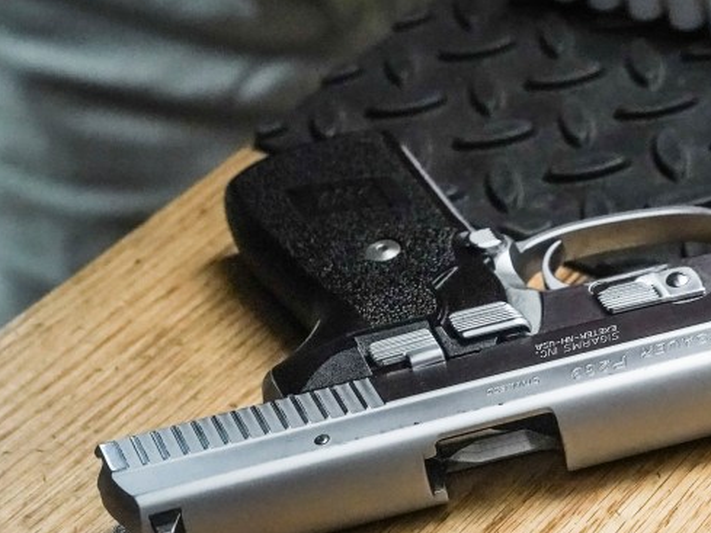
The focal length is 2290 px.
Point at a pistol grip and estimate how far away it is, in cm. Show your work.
Position in the image: (345, 246)
Edges: (319, 144), (368, 373)
Apparent size = √((368 − 319)² + (373 − 144)²) = 234 px
Real size ≈ 5.3 cm
Distance = focal length × real size / apparent size = 2290 × 5.3 / 234 = 51.9 cm
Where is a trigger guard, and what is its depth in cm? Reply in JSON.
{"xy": [628, 238], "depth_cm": 53.0}
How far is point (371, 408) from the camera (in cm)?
46.9
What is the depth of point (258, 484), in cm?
46.1
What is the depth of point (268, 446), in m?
0.463
